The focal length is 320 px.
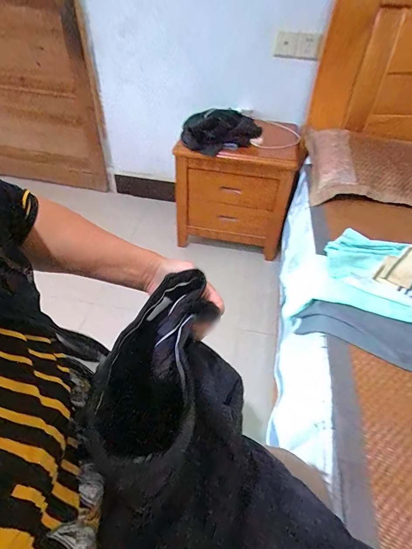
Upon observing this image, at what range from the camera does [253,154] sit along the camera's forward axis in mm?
1299

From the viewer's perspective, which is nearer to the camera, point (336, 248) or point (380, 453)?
point (380, 453)

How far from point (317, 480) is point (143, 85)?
5.794ft

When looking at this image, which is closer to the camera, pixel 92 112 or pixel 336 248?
pixel 336 248

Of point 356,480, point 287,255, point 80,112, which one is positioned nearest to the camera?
point 356,480

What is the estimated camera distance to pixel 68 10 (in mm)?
1476

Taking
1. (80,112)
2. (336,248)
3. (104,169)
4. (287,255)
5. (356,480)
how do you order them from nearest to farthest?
(356,480) < (336,248) < (287,255) < (80,112) < (104,169)

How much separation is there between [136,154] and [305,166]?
1006 mm

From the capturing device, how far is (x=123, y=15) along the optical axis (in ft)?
4.778

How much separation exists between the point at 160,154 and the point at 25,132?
77.1 centimetres

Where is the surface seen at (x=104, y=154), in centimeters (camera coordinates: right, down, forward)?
(-59.7, -70.7, 189.2)

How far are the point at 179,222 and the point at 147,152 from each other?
0.485m

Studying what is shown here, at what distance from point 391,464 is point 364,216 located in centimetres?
74.5

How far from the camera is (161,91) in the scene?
1.615m

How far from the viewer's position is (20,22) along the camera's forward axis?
1.506 metres

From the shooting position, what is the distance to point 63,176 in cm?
194.0

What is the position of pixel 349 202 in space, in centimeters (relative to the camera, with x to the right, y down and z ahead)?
(45.7, -22.8, 102.3)

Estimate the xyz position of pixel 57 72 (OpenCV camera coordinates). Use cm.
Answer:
(-75.1, -102.5, 163.1)

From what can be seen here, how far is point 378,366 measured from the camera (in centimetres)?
61.1

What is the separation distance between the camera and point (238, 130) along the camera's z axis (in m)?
1.289

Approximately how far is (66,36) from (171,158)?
28.56 inches

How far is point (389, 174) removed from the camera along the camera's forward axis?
3.101 ft

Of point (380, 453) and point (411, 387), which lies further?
point (411, 387)
